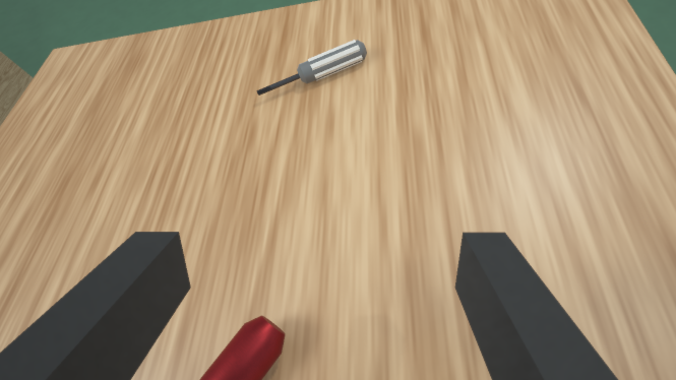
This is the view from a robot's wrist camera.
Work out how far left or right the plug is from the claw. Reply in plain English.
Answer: 0.039 meters left.
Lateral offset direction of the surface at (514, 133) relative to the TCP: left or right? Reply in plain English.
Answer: The answer is right.
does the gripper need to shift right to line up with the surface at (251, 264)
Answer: No
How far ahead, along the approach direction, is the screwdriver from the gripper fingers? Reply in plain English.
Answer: 0.171 meters along the approach axis.
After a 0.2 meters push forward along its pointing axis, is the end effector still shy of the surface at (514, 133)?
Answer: No
